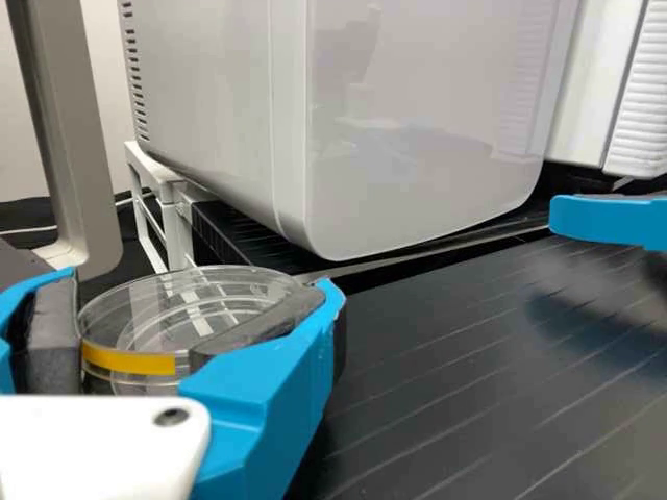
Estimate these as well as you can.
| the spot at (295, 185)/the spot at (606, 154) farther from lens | the spot at (606, 154) |
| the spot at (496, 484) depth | 16 centimetres |
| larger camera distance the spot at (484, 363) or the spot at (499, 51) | the spot at (499, 51) |
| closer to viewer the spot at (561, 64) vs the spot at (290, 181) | the spot at (290, 181) |
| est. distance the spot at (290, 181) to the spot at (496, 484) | 18 centimetres |
